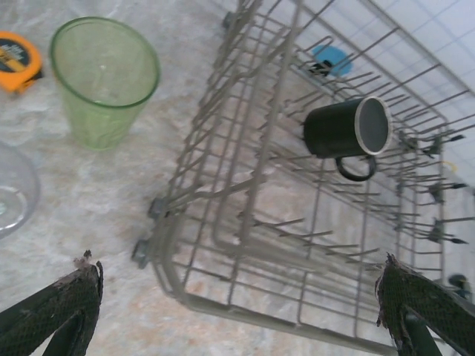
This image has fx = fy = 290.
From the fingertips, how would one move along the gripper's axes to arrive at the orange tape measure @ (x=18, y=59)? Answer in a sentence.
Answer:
Reaching the orange tape measure @ (x=18, y=59) means the fingers travel 0.239 meters to the left, 0.045 meters up and 0.267 meters forward.
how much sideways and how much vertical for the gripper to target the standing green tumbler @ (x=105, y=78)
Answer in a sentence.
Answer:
In the wrist camera view, aligning the jaws with the standing green tumbler @ (x=105, y=78) takes a move of 0.132 meters to the left and 0.030 meters up.
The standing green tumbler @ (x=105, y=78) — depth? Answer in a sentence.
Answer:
The standing green tumbler @ (x=105, y=78) has a depth from the camera of 0.285 meters.
